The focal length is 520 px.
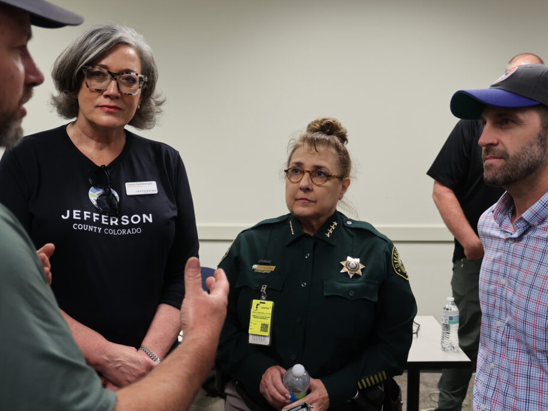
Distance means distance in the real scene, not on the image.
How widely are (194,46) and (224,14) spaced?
319mm

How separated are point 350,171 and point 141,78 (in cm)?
88

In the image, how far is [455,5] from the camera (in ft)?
12.4

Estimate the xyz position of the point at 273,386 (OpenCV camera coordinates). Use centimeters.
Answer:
(0, 61, 174)

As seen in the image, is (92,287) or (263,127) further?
(263,127)

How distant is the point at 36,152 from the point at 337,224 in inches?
42.0

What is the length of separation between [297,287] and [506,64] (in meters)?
2.87

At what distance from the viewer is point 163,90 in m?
3.91

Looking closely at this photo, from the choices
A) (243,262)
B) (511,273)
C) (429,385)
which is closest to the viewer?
(511,273)

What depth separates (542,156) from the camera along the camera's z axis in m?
1.50

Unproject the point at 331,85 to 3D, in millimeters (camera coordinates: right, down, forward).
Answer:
(424, -893, 3848)

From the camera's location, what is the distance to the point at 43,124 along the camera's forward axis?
3.94 metres

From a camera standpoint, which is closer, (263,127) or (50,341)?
(50,341)

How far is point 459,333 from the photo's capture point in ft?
9.54

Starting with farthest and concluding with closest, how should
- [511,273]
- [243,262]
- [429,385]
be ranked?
1. [429,385]
2. [243,262]
3. [511,273]

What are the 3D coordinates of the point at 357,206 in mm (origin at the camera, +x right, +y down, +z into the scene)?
(638, 5, 3957)

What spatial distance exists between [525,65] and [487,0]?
8.37 ft

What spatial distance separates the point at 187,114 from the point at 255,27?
32.3 inches

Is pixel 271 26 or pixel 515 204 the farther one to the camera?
pixel 271 26

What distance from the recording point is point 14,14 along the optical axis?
835 mm

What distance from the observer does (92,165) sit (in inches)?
64.0

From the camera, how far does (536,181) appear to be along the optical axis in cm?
151

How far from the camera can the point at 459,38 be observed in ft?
12.4
